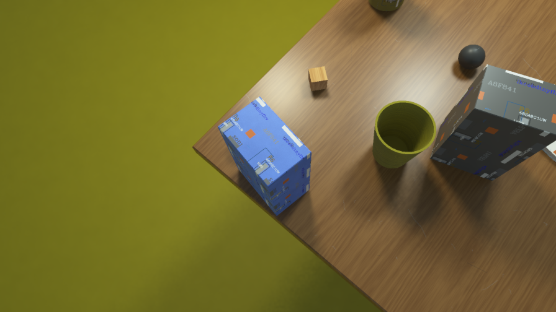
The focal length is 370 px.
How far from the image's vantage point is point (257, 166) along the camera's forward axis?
1.350 ft

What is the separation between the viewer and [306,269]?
1.124 m

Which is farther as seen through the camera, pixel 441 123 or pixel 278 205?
pixel 441 123

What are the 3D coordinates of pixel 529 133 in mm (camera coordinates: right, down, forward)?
(284, -26, 413)

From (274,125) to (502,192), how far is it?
0.360 metres

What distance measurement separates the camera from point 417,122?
51.9 cm

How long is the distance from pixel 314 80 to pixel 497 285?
39.3 centimetres

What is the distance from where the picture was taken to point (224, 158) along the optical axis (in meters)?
0.582

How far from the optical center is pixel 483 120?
42.6 cm

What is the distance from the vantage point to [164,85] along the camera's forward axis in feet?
4.615

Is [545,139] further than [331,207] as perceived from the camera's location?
No

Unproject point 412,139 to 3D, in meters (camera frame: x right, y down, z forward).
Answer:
(0.200, -0.025, 0.546)

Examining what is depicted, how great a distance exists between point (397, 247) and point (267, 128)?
258 mm

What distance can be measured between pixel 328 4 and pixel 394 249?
1.246 meters

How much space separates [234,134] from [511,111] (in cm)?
31.4

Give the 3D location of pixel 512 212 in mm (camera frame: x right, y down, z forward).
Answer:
(336, 81, 523)

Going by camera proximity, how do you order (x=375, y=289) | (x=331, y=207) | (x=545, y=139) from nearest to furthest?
(x=545, y=139)
(x=375, y=289)
(x=331, y=207)

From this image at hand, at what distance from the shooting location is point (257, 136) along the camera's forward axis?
42.5 cm

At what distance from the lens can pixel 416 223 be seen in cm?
52.6

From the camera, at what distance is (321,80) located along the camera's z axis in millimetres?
594

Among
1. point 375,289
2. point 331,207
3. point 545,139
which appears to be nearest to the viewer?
point 545,139
